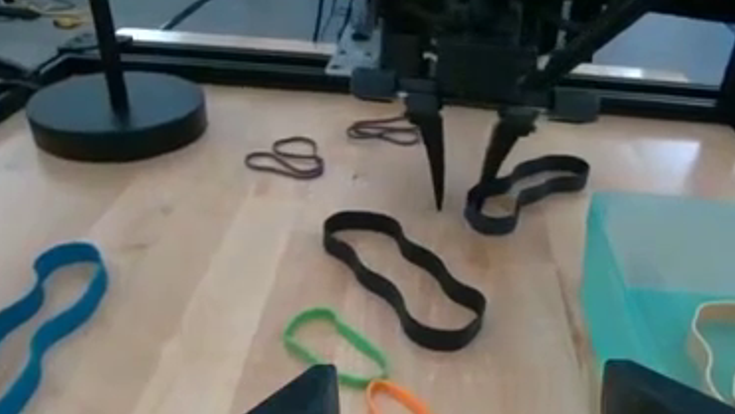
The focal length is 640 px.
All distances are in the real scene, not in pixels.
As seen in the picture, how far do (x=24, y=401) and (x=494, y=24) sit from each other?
1.119 feet

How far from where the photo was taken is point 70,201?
48.9 cm

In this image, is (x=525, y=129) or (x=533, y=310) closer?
(x=533, y=310)

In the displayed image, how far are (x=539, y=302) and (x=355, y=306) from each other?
116 mm

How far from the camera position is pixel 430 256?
418mm

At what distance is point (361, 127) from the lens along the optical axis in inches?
24.36

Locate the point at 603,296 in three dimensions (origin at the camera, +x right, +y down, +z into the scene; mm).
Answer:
(136, 51, 359)

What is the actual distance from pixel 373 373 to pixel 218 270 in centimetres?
13.3

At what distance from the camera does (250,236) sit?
0.453 m

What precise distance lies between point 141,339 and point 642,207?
30.7cm

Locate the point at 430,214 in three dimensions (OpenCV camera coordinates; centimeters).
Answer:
(4.8, 0.7, 48.5)

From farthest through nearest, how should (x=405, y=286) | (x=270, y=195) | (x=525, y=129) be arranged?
(x=270, y=195) > (x=525, y=129) > (x=405, y=286)

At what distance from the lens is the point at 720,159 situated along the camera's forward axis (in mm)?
589

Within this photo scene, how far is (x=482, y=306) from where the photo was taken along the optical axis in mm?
379

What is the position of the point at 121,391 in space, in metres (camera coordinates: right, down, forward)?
(-0.124, 0.094, 0.325)

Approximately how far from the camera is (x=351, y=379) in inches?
13.07

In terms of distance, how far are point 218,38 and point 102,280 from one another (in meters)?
0.476

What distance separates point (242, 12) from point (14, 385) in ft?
11.809

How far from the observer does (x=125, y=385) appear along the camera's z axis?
0.328 meters

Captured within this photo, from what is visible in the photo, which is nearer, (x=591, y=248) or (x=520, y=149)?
(x=591, y=248)

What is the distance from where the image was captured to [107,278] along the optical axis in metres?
0.406

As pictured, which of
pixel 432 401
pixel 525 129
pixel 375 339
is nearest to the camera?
pixel 432 401
